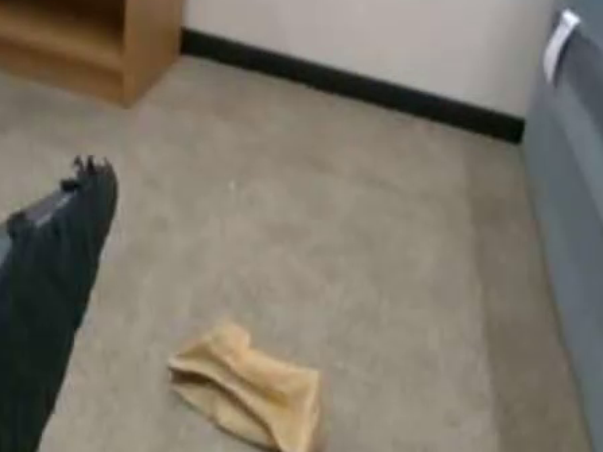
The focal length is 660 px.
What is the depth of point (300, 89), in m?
1.530
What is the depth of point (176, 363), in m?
0.736
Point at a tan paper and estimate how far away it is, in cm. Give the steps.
Location: (263, 398)
Edge pixels: (190, 345), (320, 435)
Size in the image = sqrt((320 - 190)^2 + (435 - 345)^2) = 158 px
Physical size: about 16.8 cm
Distance from the camera = focal length * physical size / size in the image = 660 * 16.8 / 158 = 70.2 cm
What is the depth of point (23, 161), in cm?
105.4
